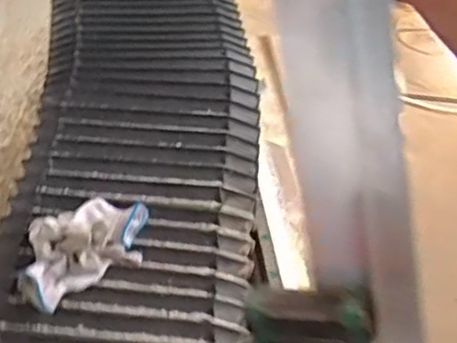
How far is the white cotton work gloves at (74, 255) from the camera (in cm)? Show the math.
Opposite edges: (16, 283), (148, 208)
Real size ≈ 19.9 cm
Size in the image = √((148 − 16)² + (283 − 208)²) = 152 px
Focal length ≈ 650 px
Depth = focal length × real size ÷ size in the image = 650 × 19.9 ÷ 152 = 85.1 cm
